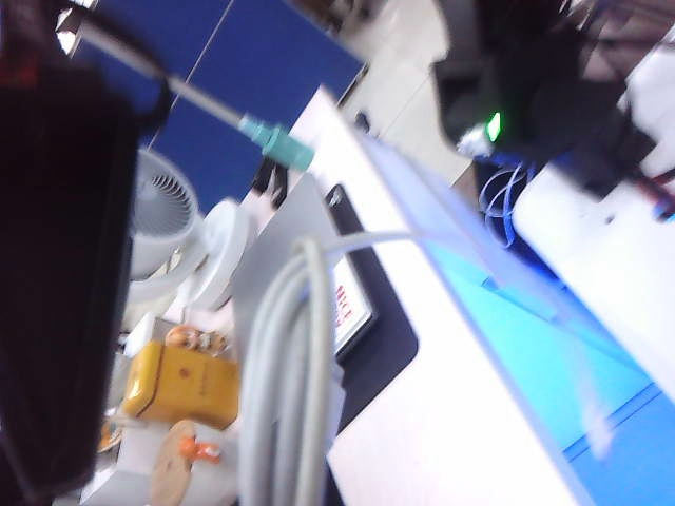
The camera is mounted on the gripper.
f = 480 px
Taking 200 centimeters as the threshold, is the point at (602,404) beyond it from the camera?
no
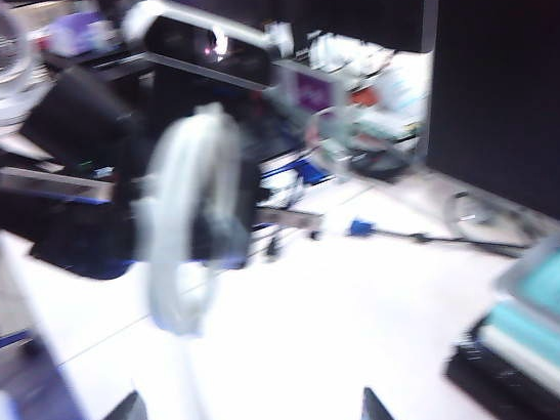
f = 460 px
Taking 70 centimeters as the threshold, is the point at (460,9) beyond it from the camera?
no
